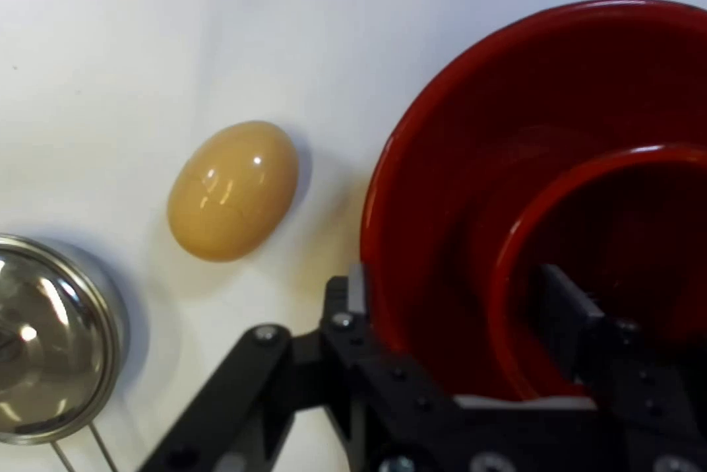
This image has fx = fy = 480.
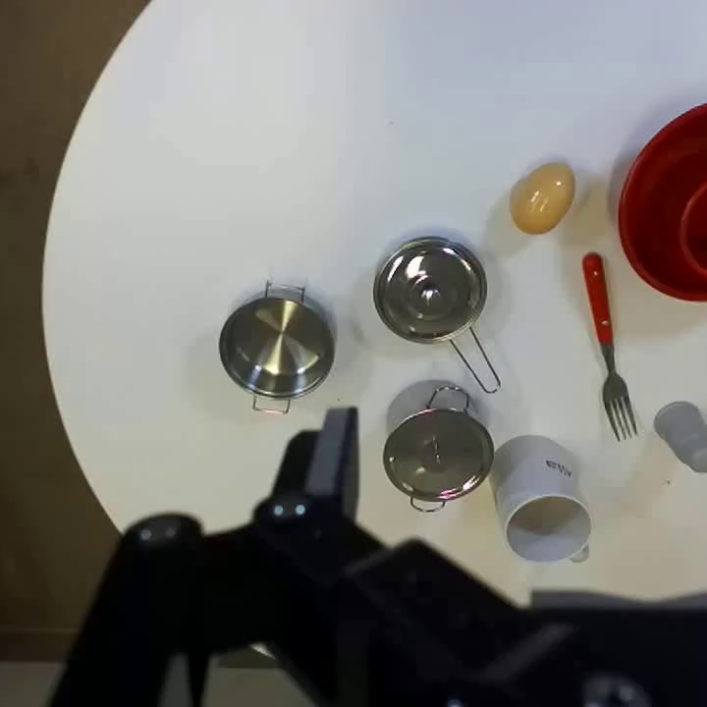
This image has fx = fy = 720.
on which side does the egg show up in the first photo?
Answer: left
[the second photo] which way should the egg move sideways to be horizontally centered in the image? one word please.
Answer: left
